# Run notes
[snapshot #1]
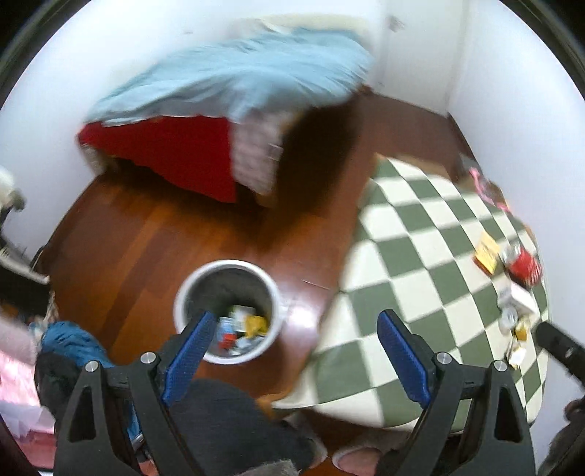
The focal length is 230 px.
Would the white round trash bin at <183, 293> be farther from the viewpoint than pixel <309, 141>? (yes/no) no
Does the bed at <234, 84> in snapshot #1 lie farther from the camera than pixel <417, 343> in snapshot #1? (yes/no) yes
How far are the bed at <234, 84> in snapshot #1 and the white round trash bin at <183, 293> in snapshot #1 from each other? around 554 millimetres
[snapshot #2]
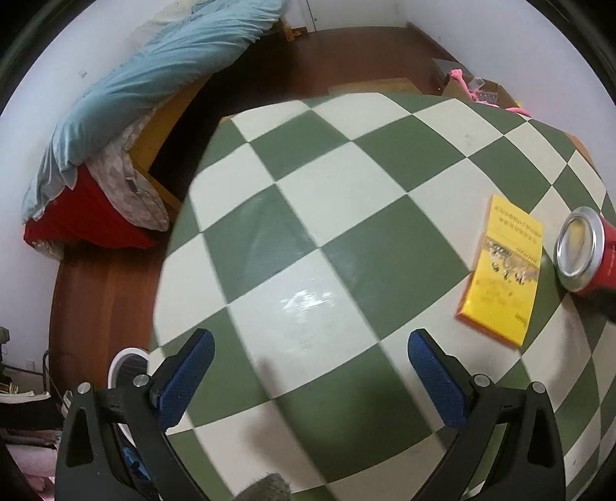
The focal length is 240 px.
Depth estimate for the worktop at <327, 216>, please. around 173 millimetres
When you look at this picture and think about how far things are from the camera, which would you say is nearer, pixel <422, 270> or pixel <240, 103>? pixel <422, 270>
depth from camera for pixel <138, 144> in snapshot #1 around 808 millimetres
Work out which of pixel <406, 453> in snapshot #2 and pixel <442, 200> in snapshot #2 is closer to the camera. pixel <406, 453> in snapshot #2
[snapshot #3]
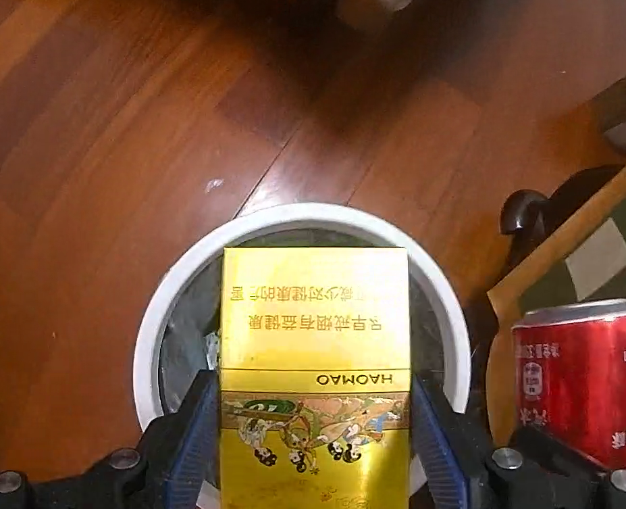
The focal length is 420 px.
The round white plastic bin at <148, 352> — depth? around 245 millimetres
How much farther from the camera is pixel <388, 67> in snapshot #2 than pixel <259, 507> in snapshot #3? 829 millimetres
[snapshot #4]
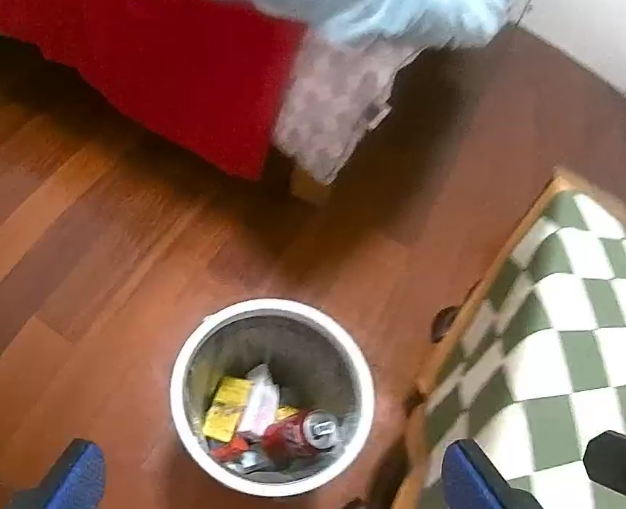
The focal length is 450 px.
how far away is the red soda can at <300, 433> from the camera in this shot around 539 millimetres
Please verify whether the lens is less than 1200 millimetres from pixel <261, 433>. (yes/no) yes
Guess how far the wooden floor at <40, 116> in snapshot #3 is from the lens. around 510 millimetres
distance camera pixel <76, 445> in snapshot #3 around 451 millimetres
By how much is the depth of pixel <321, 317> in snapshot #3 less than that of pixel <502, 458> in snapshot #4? 251 millimetres
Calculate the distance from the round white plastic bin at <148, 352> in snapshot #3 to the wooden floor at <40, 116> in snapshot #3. around 495 millimetres
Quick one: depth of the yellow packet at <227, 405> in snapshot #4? around 635 millimetres
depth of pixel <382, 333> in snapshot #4 around 892 millimetres
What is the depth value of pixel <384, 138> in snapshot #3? around 616 millimetres
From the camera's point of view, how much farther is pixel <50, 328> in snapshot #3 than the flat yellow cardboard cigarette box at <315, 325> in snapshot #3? around 362 millimetres
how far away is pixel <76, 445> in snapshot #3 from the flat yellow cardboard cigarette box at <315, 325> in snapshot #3 around 526 millimetres
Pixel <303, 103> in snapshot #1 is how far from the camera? around 612 millimetres
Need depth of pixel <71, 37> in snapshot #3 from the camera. around 538 millimetres
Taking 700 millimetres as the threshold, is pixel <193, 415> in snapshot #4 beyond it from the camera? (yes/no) no
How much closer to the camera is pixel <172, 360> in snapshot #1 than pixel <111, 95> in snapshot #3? 469 millimetres
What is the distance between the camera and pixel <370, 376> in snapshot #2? around 130 millimetres
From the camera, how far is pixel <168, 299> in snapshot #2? around 180 millimetres
